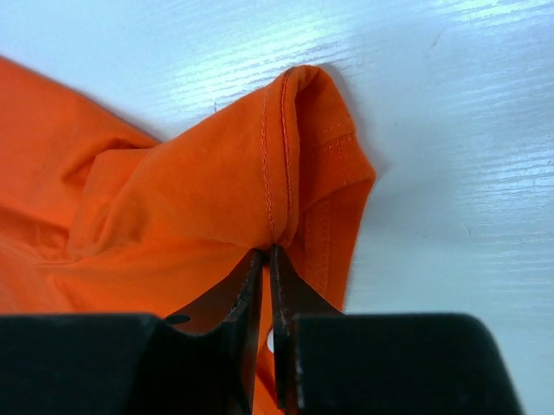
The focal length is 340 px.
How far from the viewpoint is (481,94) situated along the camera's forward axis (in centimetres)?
12.2

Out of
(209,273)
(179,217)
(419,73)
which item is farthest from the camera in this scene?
(209,273)

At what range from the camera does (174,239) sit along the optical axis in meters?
0.180

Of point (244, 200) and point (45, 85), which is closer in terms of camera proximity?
point (244, 200)

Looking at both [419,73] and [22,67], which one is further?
[22,67]

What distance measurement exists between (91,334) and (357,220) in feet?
0.436

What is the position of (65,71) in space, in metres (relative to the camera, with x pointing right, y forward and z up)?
(-0.112, 0.178, 0.073)

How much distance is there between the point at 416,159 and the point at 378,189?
20 millimetres

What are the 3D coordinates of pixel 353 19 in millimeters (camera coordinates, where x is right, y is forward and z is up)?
(28, 125, 70)

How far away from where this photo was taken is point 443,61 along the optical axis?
12.2 centimetres

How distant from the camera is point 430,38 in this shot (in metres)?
0.120

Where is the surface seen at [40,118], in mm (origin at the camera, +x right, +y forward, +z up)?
(-136, 193, 52)

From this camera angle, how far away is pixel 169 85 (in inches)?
6.35

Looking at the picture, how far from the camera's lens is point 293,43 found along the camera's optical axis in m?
0.136

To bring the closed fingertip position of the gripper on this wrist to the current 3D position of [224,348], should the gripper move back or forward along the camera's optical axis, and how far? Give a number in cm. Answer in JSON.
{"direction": "back", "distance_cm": 9.5}

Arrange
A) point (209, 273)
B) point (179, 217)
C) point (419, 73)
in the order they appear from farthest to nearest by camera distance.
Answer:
point (209, 273)
point (179, 217)
point (419, 73)

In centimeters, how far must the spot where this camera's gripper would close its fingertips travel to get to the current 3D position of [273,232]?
1.1

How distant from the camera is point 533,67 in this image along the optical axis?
0.374 feet

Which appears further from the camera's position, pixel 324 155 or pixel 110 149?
pixel 110 149

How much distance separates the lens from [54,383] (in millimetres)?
30

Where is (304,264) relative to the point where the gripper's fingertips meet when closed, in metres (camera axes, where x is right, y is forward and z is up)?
(0.017, 0.013, -0.006)

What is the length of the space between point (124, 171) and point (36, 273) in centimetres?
13.9

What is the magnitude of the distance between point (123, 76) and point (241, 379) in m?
0.155

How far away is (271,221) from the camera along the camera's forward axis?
14.4cm

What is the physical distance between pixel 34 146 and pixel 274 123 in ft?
0.532

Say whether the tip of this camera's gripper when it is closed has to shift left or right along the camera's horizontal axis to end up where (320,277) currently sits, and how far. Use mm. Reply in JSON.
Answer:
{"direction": "right", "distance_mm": 25}

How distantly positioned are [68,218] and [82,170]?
0.040 meters
